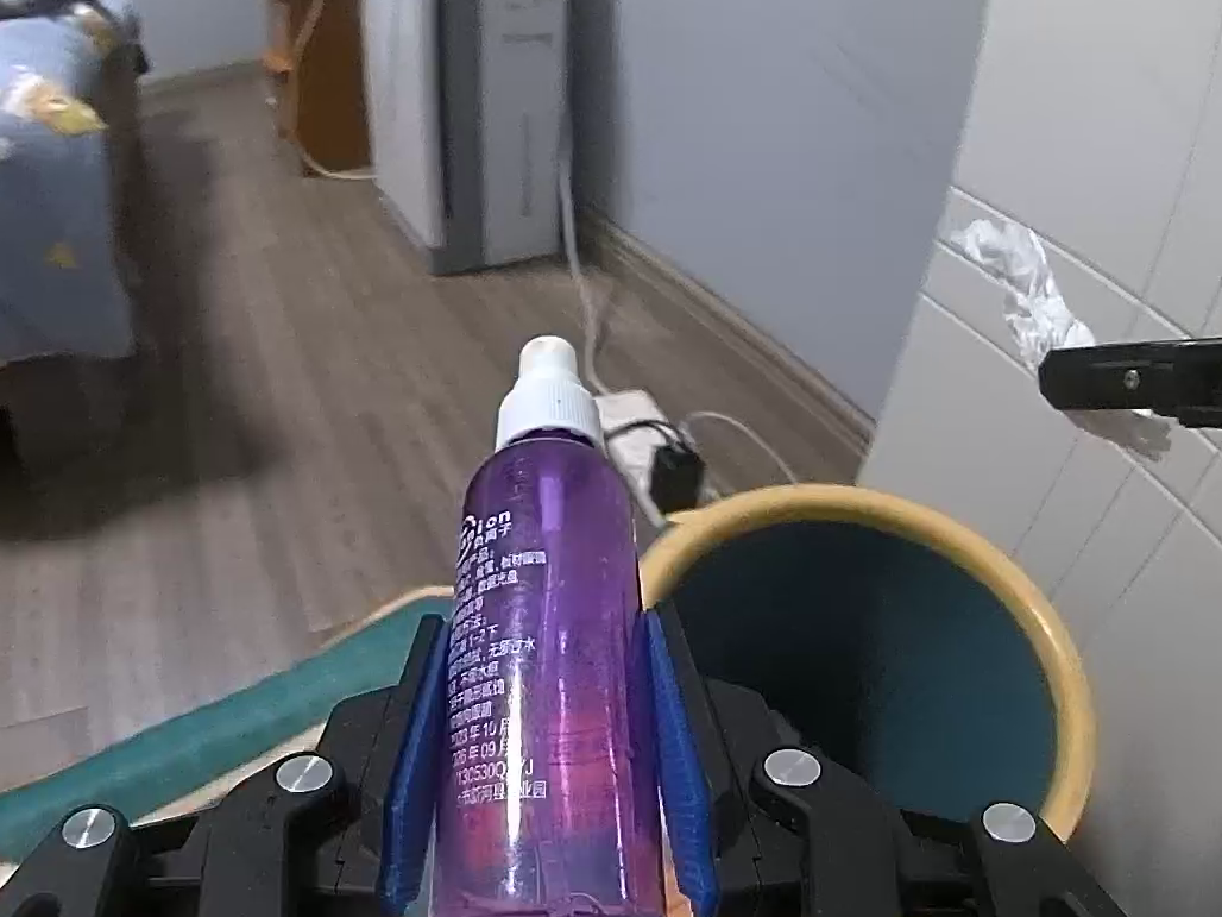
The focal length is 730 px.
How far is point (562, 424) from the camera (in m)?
0.133
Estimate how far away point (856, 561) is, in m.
0.417
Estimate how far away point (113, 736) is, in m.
0.528
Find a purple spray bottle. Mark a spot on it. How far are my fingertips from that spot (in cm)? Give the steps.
Where the fingertips would meet: at (552, 642), depth ≈ 13.1 cm
Purple spray bottle: at (548, 855), depth ≈ 8.1 cm
Ahead = object depth - fingertip depth = 8.1 - 13.1 = -5.0 cm
Right of the fingertips ≈ 0.0 cm
Down from the fingertips ≈ 1.5 cm
Total distance = √(ahead² + right² + down²) = √((-5.0)² + 0.0² + 1.5²) = 5.2 cm
